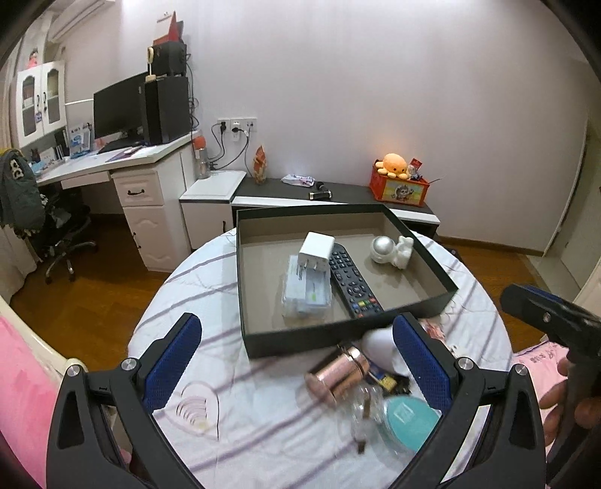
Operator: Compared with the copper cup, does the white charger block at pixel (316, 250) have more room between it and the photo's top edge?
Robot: No
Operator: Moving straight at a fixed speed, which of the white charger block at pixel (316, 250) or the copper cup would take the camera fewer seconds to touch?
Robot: The copper cup
